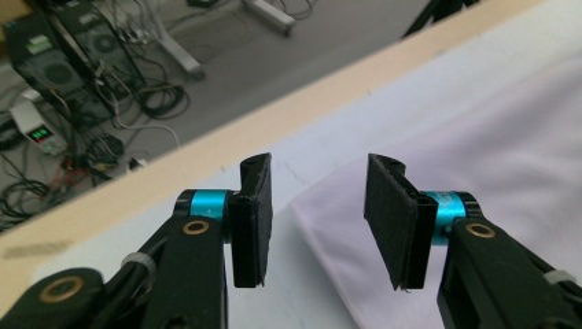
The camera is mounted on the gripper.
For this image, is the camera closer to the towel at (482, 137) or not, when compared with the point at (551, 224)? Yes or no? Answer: no
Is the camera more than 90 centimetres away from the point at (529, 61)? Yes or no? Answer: no
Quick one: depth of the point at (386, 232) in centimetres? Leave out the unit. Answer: 8.8
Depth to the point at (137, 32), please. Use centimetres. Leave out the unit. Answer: 174.5
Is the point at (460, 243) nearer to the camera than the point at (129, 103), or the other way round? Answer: point at (460, 243)
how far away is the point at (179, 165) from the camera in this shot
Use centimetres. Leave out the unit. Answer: 34.1
